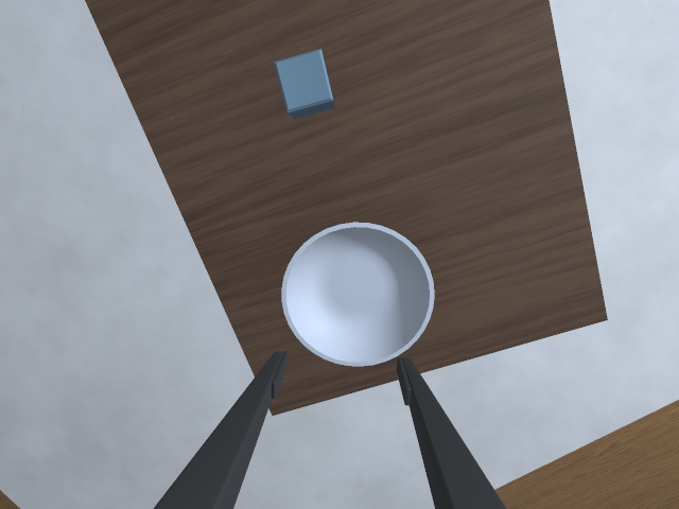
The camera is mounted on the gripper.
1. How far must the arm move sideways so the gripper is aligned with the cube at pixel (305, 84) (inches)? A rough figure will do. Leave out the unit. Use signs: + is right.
-1
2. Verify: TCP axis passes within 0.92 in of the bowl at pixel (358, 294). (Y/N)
Y.
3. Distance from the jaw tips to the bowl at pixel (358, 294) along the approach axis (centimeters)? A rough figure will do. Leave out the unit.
10
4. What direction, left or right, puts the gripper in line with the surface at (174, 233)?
left
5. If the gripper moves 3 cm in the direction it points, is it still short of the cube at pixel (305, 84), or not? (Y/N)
Y.
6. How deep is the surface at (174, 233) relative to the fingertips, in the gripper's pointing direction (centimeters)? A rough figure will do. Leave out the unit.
10
